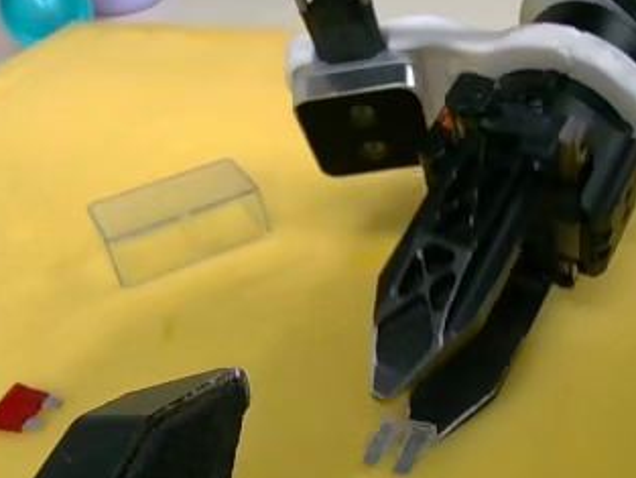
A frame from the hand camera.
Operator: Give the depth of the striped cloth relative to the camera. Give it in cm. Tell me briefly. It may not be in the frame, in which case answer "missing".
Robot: missing
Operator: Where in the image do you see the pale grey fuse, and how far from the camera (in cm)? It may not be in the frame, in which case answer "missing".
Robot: [399, 446], 22.9 centimeters
